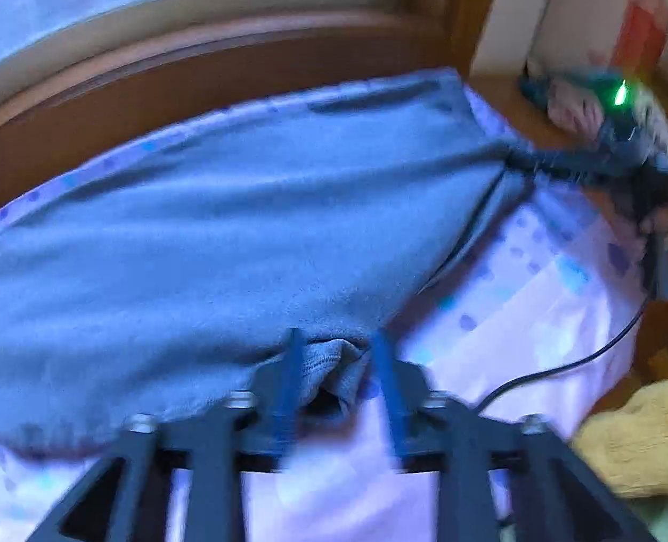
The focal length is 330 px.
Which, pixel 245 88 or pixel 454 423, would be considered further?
pixel 245 88

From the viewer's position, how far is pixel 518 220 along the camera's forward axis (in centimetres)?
25.1

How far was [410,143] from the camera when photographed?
0.790ft

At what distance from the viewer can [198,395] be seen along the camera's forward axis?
0.449 ft

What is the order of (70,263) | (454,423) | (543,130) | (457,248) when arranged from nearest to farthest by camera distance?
(454,423), (70,263), (457,248), (543,130)

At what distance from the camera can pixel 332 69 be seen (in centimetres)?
30.8

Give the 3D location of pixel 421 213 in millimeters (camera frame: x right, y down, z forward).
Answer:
(57, -37, 204)

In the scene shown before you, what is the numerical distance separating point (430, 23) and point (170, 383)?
0.509 meters

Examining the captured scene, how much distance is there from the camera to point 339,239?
18.9 cm

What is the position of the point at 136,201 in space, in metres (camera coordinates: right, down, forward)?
(-0.133, -0.044, 0.186)

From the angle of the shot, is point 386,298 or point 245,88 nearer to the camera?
point 386,298

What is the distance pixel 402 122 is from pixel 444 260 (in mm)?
134

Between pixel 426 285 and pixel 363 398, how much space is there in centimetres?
8.1

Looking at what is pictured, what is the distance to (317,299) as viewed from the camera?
165 millimetres

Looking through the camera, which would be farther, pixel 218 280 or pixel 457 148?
pixel 457 148

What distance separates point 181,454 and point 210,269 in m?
0.122

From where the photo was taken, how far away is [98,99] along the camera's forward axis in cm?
19.7

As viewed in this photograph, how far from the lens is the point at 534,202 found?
0.870ft

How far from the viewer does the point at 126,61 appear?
0.208m

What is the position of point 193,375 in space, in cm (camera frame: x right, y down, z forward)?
(-6.8, 5.1, 14.2)

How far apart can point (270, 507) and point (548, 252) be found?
0.274 m

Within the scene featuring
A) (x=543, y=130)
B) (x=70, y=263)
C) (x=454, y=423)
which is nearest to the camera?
(x=454, y=423)

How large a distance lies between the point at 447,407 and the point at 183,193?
0.191 meters
